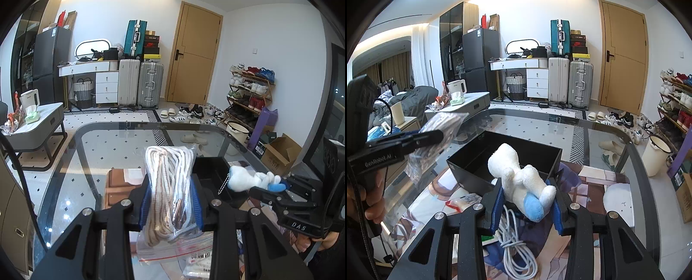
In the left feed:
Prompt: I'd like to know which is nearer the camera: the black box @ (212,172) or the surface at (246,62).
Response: That's the black box @ (212,172).

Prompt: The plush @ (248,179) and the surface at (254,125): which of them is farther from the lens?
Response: The surface at (254,125) lies farther out.

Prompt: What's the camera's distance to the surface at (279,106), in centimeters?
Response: Approximately 119.1 cm.

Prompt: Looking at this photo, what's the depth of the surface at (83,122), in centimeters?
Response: Somewhere near 134.2 cm.

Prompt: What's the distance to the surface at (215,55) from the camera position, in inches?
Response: Somewhere near 85.9 in.

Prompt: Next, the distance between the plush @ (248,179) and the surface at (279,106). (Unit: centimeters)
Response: I get 167.7 cm.

